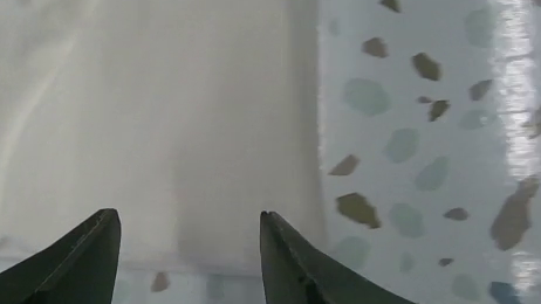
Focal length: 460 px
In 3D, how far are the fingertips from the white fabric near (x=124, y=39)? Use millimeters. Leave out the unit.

129

